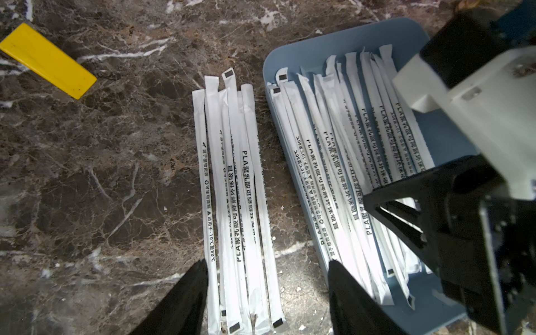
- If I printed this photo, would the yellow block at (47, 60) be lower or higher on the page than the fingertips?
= higher
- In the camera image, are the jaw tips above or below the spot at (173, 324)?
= above
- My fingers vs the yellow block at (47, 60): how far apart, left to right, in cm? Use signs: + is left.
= +20
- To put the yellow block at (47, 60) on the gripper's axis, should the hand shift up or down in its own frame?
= up
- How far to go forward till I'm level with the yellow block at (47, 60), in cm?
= 13
